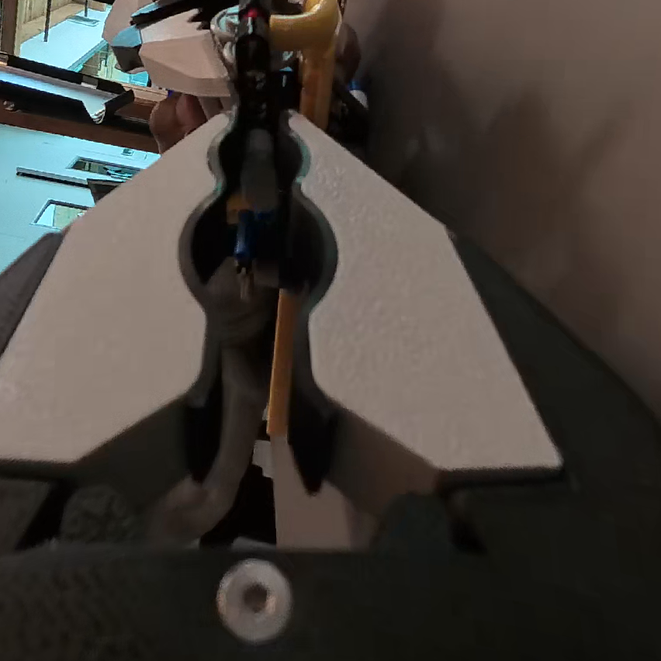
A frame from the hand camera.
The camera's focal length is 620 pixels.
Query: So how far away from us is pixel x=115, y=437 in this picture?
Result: 6.9 centimeters.
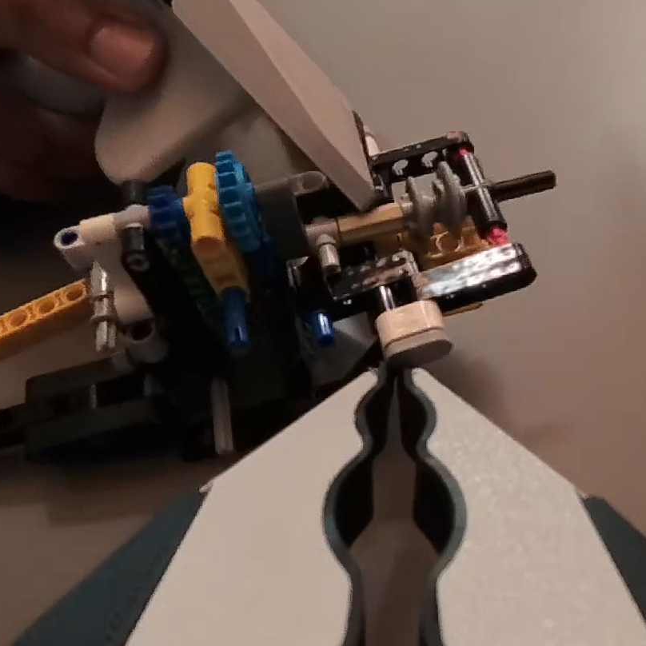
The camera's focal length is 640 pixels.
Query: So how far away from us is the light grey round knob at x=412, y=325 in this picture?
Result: 14.3 centimeters.
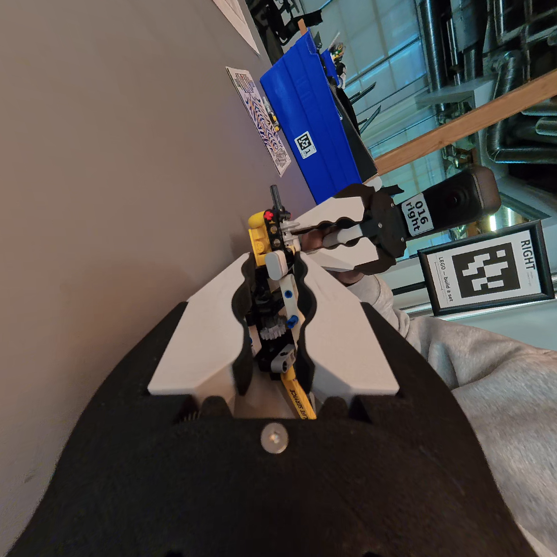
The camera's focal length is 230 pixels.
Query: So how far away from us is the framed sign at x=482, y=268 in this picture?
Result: 74.8 centimeters.
